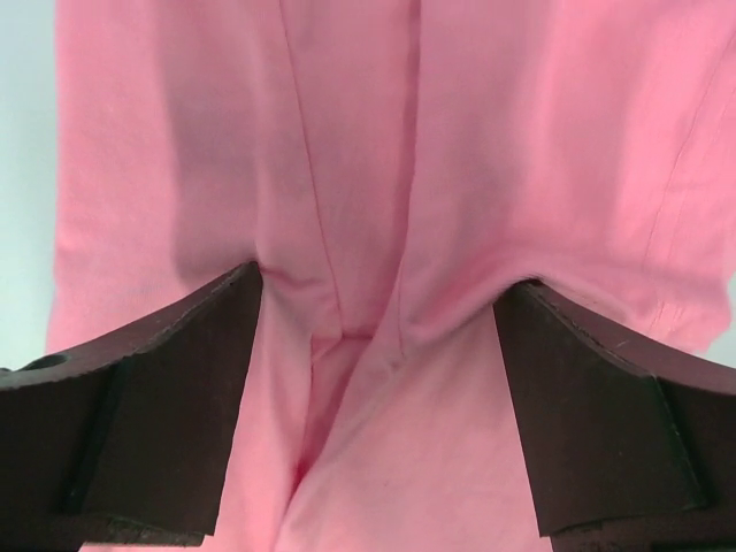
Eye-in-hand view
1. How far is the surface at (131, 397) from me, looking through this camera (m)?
Roughly 0.083 metres.
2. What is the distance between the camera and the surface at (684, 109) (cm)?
14.7 centimetres.
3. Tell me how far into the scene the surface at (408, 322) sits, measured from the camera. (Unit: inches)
The depth is 6.0 inches.
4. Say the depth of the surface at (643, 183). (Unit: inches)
It's roughly 6.0 inches from the lens.
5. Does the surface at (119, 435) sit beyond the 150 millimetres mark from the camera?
no
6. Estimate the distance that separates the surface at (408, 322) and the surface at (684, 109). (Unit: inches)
It comes to 4.6 inches.
